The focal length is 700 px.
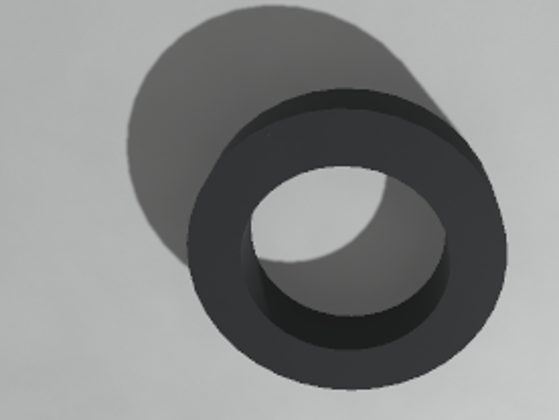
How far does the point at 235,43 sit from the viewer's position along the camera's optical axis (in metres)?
0.248

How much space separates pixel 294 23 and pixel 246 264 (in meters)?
0.088

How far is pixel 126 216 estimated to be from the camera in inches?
11.14

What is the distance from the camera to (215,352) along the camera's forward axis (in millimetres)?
306

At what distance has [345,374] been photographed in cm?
27.3

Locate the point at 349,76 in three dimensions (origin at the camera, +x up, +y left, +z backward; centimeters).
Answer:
(4.6, -2.4, -24.8)

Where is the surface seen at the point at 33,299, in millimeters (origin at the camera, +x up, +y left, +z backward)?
(-39, 106, -307)

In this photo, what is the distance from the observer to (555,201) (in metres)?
0.257

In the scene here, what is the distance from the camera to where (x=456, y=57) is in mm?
240

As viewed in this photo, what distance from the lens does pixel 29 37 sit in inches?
10.14

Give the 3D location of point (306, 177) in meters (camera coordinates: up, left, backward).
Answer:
(0.012, -0.010, -0.266)

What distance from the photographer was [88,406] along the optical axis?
0.330 m

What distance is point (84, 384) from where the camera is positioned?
32.4 cm
